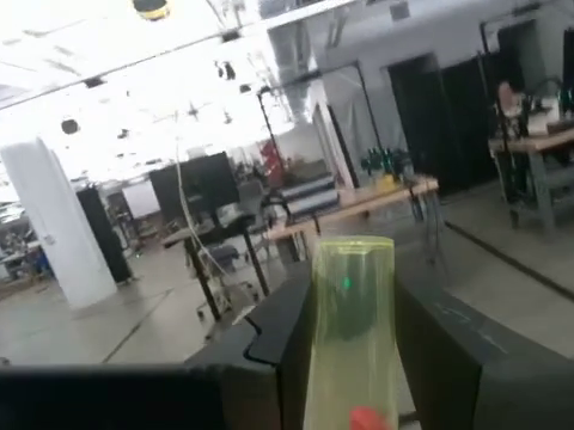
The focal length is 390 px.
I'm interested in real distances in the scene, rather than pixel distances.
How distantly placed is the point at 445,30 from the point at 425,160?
1.35m

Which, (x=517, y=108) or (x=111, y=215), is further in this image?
(x=111, y=215)

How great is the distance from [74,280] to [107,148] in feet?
5.63

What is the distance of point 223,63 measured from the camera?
14.654ft

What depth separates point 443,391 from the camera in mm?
69

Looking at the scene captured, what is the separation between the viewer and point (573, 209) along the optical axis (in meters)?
3.44

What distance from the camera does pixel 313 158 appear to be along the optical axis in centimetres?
421.1

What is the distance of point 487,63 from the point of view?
3557 mm

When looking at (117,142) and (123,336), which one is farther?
(117,142)

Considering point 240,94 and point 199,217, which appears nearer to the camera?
point 199,217

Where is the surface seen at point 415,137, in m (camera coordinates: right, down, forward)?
(1.391, -0.833, 4.081)

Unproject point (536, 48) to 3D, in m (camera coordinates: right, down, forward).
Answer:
(2.334, -1.565, 3.420)

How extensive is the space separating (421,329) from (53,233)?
5.73m

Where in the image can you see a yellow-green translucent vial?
(352, 313)

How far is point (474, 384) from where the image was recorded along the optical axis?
2.26 inches

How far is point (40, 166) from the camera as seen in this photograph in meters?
4.88

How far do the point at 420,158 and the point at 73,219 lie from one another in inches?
167.43

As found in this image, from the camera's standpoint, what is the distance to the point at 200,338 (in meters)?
3.23
